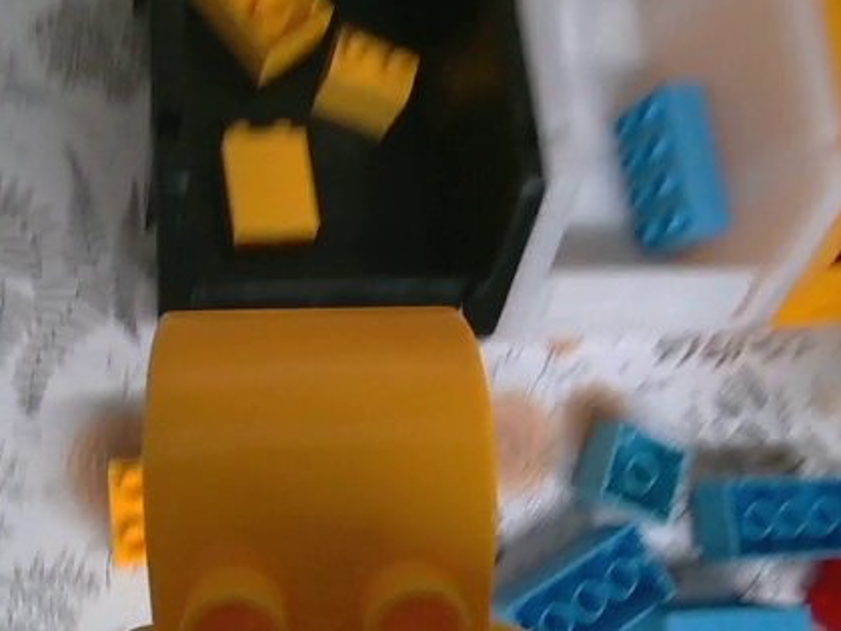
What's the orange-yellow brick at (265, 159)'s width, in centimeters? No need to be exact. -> Around 3 cm, I'd say.
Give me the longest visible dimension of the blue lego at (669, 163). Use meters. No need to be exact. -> It's 0.07 m long.
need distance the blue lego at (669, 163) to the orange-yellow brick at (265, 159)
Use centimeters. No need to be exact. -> About 17 cm apart.
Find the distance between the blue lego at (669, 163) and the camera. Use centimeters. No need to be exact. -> Roughly 32 cm from the viewpoint.
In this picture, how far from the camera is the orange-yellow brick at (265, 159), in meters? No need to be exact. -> It's 0.28 m away.
